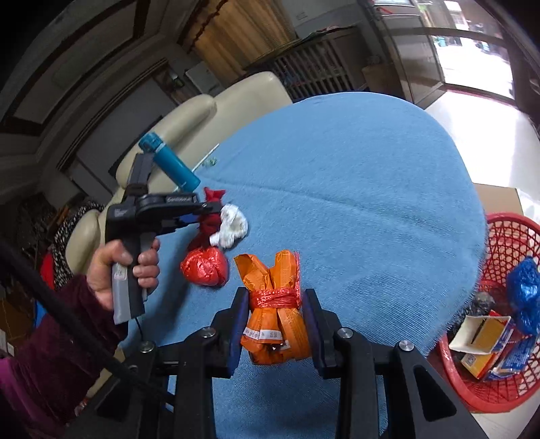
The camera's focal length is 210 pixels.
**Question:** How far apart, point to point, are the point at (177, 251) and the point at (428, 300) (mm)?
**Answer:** Approximately 429 mm

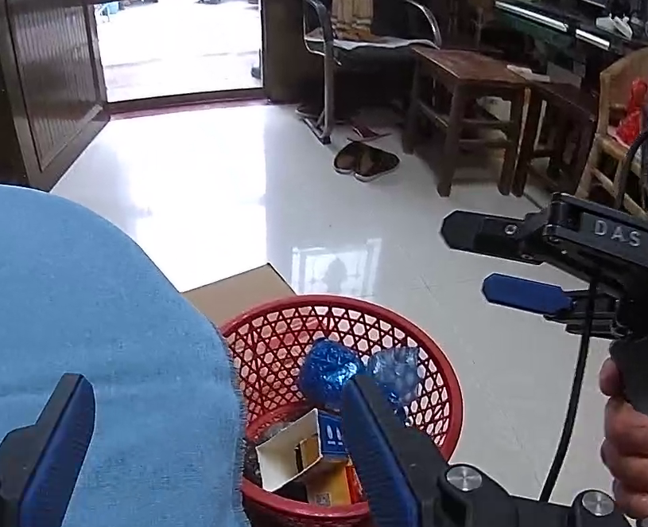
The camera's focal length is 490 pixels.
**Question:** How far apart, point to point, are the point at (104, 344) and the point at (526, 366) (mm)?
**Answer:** Approximately 1134 mm

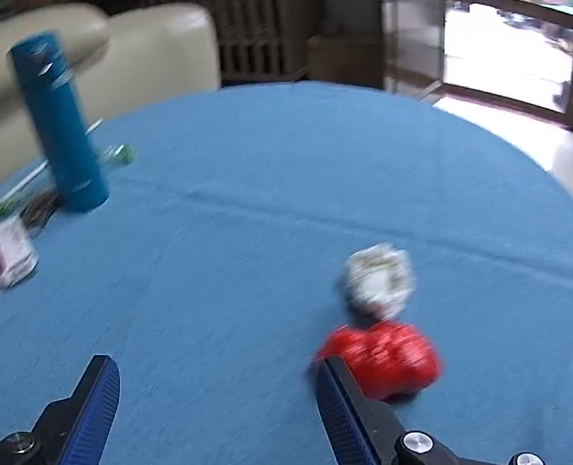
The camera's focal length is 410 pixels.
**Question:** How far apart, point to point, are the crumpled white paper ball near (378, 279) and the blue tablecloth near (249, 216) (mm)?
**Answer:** Approximately 174 mm

